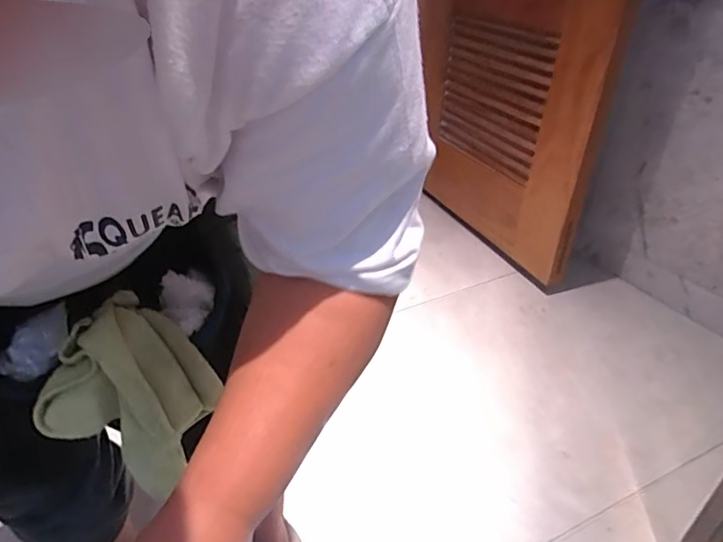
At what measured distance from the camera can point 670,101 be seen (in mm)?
1249

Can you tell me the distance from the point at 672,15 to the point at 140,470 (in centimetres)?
138.4

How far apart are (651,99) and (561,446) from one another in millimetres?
844

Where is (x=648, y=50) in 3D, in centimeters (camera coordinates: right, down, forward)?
(66.0, -51.2, 127.6)

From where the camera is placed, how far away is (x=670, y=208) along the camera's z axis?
1.30 meters

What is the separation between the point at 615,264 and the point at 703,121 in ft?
1.33

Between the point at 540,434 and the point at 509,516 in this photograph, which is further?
the point at 540,434

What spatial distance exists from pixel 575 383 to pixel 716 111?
64.0 centimetres

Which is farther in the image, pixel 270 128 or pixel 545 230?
pixel 545 230

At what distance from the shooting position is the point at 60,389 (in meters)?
0.40

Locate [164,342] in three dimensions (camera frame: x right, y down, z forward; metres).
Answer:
(-0.160, 0.058, 0.415)

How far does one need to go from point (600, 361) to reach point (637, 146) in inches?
21.43

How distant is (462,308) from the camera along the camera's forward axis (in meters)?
1.34

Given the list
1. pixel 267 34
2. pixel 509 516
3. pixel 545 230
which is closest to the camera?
pixel 267 34

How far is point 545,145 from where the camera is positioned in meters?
1.28

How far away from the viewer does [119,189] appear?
0.771 ft

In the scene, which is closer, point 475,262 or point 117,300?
point 117,300

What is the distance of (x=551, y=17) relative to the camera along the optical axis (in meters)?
1.19

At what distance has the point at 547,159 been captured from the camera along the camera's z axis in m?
1.28

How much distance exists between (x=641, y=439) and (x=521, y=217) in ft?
1.97

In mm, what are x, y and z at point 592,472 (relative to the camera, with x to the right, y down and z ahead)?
(391, 344, 934)

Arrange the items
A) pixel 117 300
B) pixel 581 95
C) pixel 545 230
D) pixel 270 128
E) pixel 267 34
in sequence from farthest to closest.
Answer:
pixel 545 230
pixel 581 95
pixel 117 300
pixel 270 128
pixel 267 34

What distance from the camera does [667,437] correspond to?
992 mm
